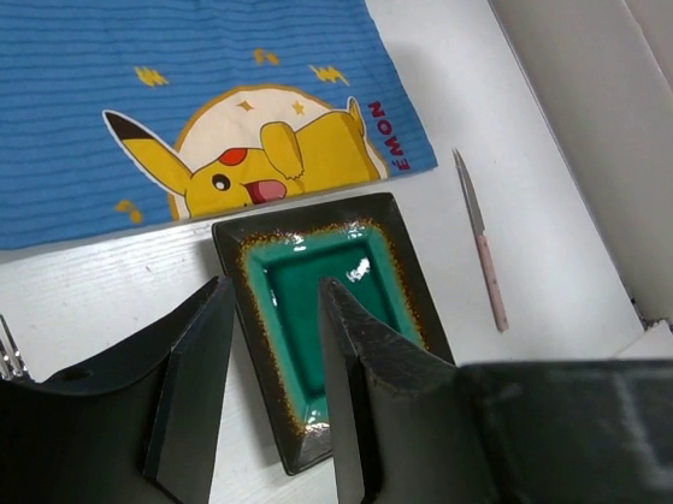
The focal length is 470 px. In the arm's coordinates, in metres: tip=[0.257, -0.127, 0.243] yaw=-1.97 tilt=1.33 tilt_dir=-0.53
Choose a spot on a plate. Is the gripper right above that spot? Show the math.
Plate: pixel (276, 255)
Going straight down, the gripper lands at: (134, 368)
Gap right in the picture ≈ 0.107 m
Gap up in the picture ≈ 0.099 m
Picture right, in the arm's axes = (cos(yaw), sin(yaw)) = (cos(-1.97), sin(-1.97)) = (-0.389, -0.921)
Picture up, in the arm's axes = (-sin(yaw), cos(yaw)) = (0.921, -0.389)
Move = gap right × picture right + gap up × picture up = 0.107 × (-0.389, -0.921) + 0.099 × (0.921, -0.389) = (0.050, -0.137) m
New position = tip + move = (0.257, -0.127) + (0.050, -0.137) = (0.307, -0.264) m
Length of the move = √(0.050² + (-0.137)²) = 0.146 m
Lined up (within 0.02 m)? 0.146 ≥ 0.02, so no
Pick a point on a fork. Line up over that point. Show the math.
Fork: pixel (7, 365)
Going straight down, the gripper lands at: (134, 368)
Gap right in the picture ≈ -0.080 m
Gap up in the picture ≈ -0.003 m
Picture right, in the arm's axes = (cos(yaw), sin(yaw)) = (cos(-1.97), sin(-1.97)) = (-0.389, -0.921)
Picture up, in the arm's axes = (-sin(yaw), cos(yaw)) = (0.921, -0.389)
Move = gap right × picture right + gap up × picture up = -0.080 × (-0.389, -0.921) + (-0.003) × (0.921, -0.389) = (0.028, 0.075) m
New position = tip + move = (0.257, -0.127) + (0.028, 0.075) = (0.285, -0.052) m
Length of the move = √(0.028² + 0.075²) = 0.080 m
Lined up before moving (within 0.02 m)? 0.080 ≥ 0.02, so no
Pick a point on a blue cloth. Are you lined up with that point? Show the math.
Blue cloth: pixel (55, 30)
Going straight down, the gripper lands at: (134, 368)
Gap right in the picture ≈ -0.099 m
Gap up in the picture ≈ 0.266 m
Picture right, in the arm's axes = (cos(yaw), sin(yaw)) = (cos(-1.97), sin(-1.97)) = (-0.389, -0.921)
Picture up, in the arm's axes = (-sin(yaw), cos(yaw)) = (0.921, -0.389)
Move = gap right × picture right + gap up × picture up = -0.099 × (-0.389, -0.921) + 0.266 × (0.921, -0.389) = (0.283, -0.012) m
New position = tip + move = (0.257, -0.127) + (0.283, -0.012) = (0.540, -0.139) m
Length of the move = √(0.283² + (-0.012)²) = 0.283 m
Lined up (within 0.02 m)? 0.283 ≥ 0.02, so no
